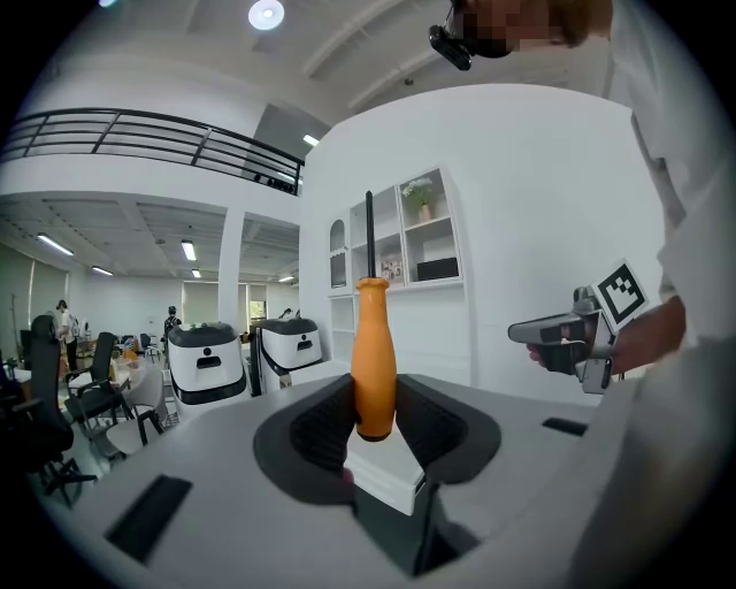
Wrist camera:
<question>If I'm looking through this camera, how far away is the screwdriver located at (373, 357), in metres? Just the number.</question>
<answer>0.10</answer>
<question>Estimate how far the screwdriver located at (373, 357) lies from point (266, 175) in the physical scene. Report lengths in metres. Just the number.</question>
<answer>2.91</answer>
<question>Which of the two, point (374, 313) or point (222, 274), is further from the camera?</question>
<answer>point (222, 274)</answer>
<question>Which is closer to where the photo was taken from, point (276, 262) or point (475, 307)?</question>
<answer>point (475, 307)</answer>
